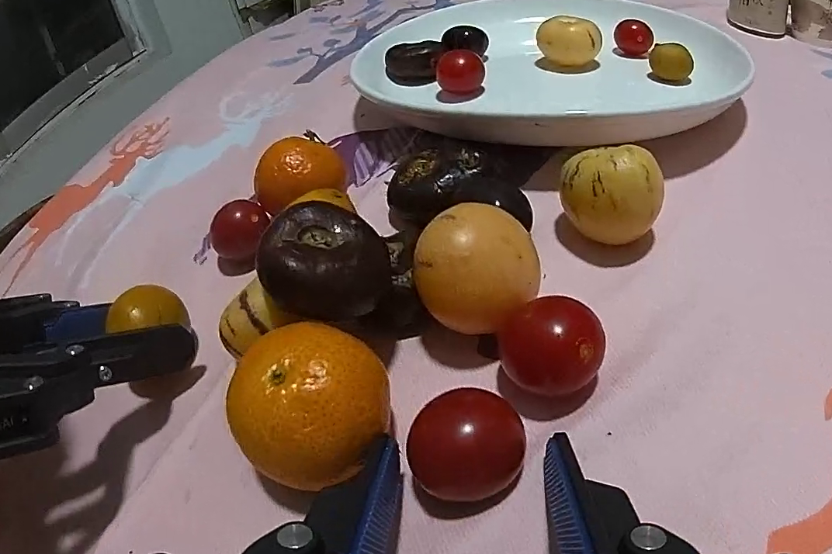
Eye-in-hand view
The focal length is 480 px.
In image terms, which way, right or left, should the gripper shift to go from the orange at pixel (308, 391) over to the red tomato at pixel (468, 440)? Right
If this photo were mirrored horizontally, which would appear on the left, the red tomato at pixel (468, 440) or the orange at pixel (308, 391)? The red tomato
